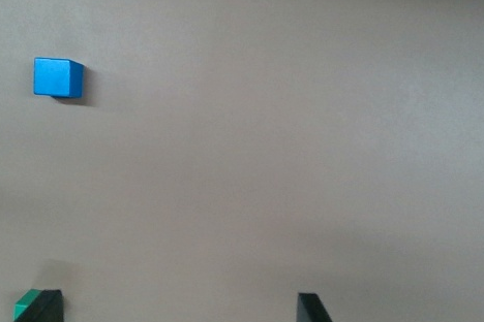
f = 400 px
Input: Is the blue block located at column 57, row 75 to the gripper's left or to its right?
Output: Left.
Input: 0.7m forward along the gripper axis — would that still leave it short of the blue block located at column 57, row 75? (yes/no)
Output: No.
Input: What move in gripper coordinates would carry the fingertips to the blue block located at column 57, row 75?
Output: Left: 0.188m / up: 0.125m / forward: 0.381m.
